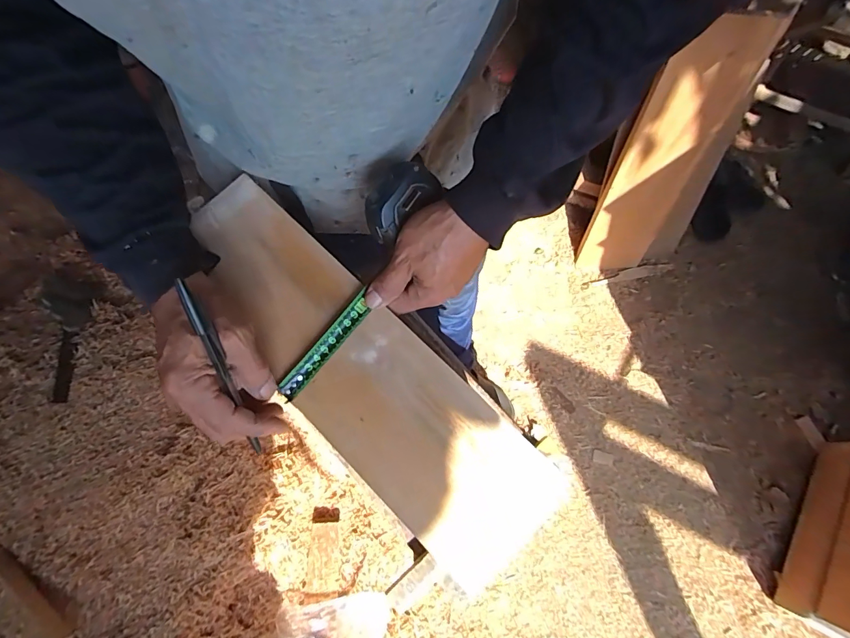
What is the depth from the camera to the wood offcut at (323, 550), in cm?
92.5
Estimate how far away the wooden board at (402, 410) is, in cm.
35.6
